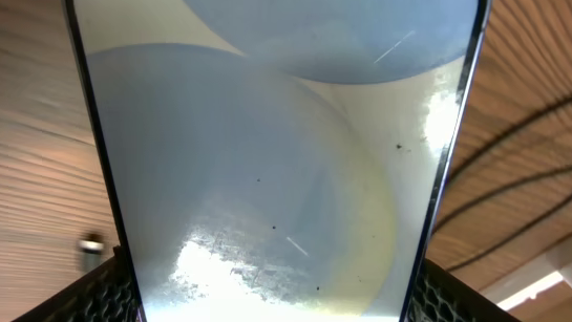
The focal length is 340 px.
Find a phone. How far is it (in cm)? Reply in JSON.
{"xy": [275, 73], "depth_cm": 6.4}
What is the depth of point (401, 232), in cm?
8.0
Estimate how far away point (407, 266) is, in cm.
8.5
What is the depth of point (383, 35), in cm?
6.1
